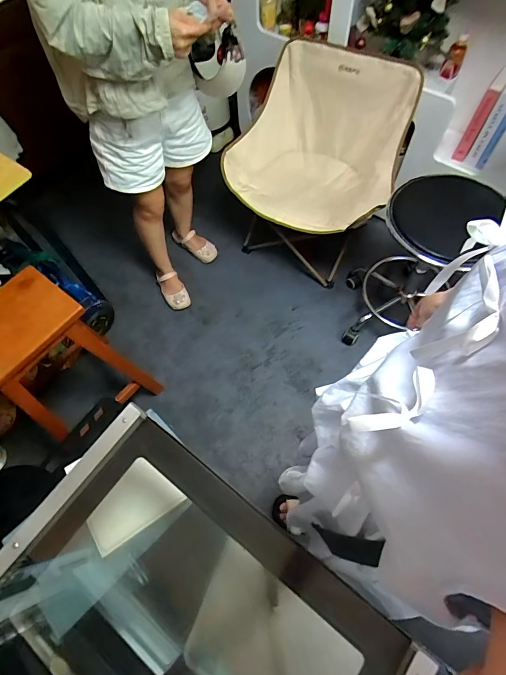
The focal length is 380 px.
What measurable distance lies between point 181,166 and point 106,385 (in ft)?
2.999

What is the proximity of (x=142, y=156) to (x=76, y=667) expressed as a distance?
1.292 meters

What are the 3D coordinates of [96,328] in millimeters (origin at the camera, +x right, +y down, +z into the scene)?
(-623, -38, 1505)

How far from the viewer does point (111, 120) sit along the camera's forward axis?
1.088 m

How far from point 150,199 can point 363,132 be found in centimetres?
89.0

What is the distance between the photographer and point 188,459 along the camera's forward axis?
0.678 m

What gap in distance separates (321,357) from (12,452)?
1236 mm

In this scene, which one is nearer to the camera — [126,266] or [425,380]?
[425,380]

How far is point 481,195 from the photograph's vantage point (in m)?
1.226

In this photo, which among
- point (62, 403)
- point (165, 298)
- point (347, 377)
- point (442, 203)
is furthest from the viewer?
point (165, 298)

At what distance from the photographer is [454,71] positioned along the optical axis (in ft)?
4.837

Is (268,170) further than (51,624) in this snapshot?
Yes

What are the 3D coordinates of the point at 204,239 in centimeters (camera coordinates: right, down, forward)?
(-23.1, -47.1, 181.1)

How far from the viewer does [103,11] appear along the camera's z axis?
32.97 inches

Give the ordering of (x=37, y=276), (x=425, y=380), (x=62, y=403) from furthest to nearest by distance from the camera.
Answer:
(x=62, y=403) > (x=37, y=276) > (x=425, y=380)

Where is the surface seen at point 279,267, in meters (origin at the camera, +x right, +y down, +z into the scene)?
(0.124, -0.326, 1.743)

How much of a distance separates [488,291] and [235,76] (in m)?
1.266

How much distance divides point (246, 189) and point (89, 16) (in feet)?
2.531

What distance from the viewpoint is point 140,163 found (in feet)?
3.929

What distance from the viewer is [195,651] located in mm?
750

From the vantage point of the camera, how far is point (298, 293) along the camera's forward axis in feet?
5.548

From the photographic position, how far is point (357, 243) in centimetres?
172.1
